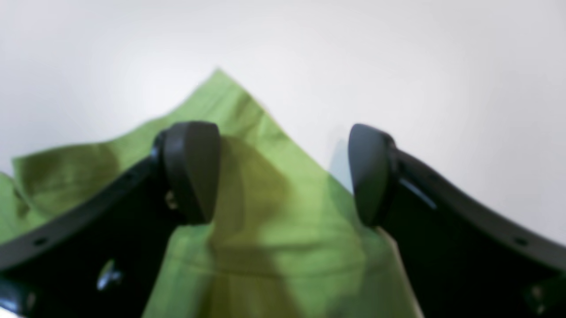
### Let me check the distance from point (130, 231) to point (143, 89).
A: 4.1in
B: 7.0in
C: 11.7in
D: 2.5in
A

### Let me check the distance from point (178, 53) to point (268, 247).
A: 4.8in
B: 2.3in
A

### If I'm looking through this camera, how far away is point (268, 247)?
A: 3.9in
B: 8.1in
A

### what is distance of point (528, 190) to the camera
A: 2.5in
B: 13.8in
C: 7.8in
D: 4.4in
D

